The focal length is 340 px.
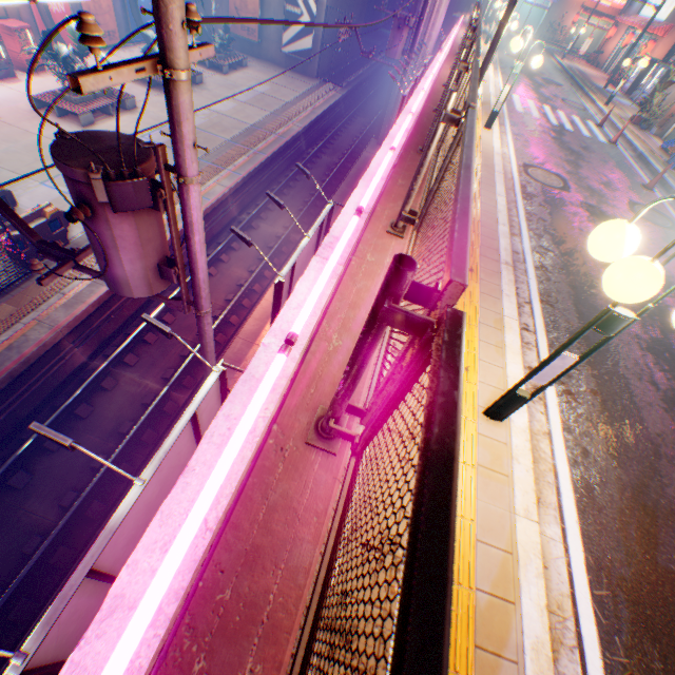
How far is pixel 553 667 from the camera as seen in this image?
257cm

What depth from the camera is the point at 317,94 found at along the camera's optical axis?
2819 cm

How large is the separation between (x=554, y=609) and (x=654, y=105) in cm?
2443

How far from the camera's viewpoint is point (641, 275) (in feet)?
6.22

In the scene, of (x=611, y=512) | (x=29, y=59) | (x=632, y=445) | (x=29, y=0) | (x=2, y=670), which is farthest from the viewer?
(x=29, y=59)

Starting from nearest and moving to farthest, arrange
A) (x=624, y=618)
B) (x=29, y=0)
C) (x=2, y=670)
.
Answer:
(x=624, y=618) → (x=2, y=670) → (x=29, y=0)

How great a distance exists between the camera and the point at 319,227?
6219 millimetres

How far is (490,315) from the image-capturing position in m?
4.79

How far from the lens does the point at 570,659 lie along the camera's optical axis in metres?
2.63

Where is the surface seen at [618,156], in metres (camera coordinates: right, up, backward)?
(11.03, 7.10, -13.24)

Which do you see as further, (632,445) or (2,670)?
(2,670)

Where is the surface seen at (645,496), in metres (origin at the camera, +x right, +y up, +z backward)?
(3.41, -1.75, -3.73)

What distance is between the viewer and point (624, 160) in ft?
42.8

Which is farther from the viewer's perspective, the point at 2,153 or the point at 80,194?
the point at 2,153

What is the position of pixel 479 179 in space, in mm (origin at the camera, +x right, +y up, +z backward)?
(3317, 3686, -7891)

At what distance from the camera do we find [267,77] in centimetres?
2797

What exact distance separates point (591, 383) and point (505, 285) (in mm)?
1825

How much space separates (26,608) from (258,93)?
30.0m

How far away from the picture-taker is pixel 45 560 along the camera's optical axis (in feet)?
24.8

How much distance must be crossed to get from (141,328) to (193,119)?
1030cm

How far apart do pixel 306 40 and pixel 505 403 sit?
35.6m

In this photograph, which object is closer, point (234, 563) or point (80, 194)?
point (234, 563)

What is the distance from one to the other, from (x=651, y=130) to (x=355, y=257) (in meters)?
22.0
